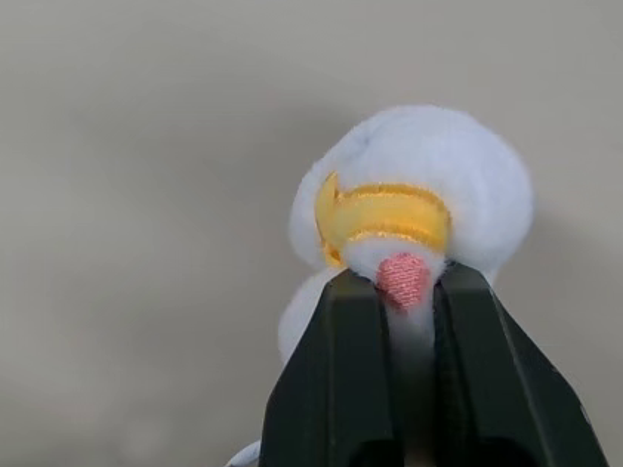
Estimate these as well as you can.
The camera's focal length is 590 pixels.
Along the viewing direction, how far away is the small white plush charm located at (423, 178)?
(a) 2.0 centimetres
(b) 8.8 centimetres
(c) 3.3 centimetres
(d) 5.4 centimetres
(b) 8.8 centimetres
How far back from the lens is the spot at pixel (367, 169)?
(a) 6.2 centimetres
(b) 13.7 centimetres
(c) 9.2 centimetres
(c) 9.2 centimetres
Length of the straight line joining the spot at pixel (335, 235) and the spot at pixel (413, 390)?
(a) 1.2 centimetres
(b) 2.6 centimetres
(b) 2.6 centimetres
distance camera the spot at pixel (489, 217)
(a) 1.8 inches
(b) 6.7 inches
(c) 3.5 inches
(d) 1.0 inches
(c) 3.5 inches
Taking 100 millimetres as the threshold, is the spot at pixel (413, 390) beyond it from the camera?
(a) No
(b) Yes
(a) No
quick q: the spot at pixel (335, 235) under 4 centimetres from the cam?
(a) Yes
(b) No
(b) No
